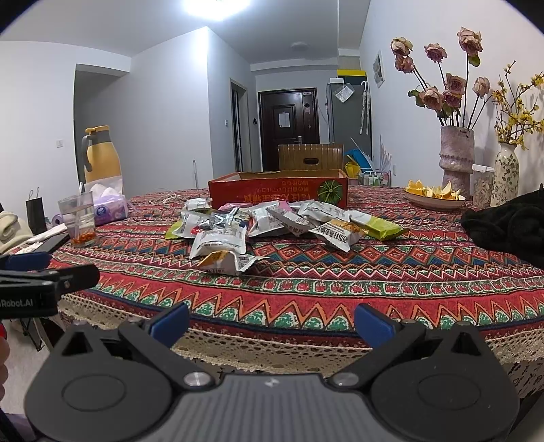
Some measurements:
What's the straight distance from point <70, 149> over to point <200, 137> (metres)?
roughly 1.65 meters
Ranking point <70, 149> and point <114, 89> by distance from the camera, which comes out farther?
Probably point <114, 89>.
Compare point <73, 151> with point <284, 74>: which one is closer to the camera?
Point <73, 151> is in front.
